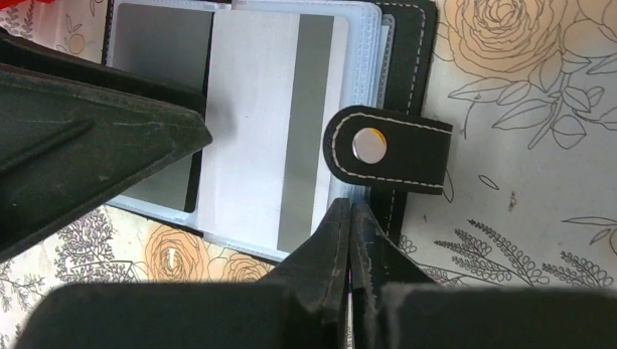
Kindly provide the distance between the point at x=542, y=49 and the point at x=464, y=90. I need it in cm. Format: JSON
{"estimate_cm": 2.6}
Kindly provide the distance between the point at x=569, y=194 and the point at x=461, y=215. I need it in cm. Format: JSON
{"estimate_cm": 3.3}
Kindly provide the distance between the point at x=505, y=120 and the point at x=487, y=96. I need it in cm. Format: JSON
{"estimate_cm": 1.0}
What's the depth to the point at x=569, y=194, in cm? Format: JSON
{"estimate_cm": 12.1}
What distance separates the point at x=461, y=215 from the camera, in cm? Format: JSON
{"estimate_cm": 13.8}
